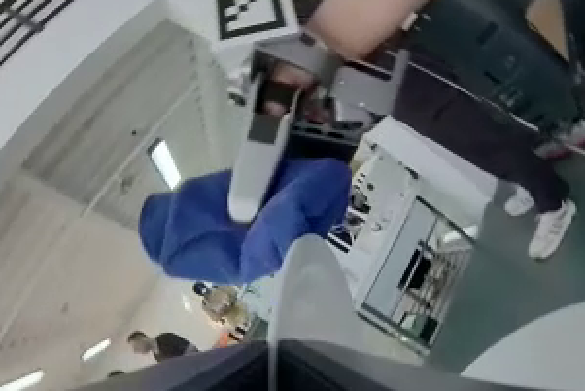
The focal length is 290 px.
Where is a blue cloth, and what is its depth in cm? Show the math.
Position in the image: (189, 234)
Edges: (143, 243), (344, 208)
Apparent span = √((344 − 143)² + (243 − 208)²) = 204 px
Actual span ≈ 14.8 cm
Depth = focal length × actual span ÷ apparent span = 290 × 14.8 ÷ 204 = 21.0 cm
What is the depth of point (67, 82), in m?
1.36
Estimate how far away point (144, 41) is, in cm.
207.1
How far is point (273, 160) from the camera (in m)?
0.19
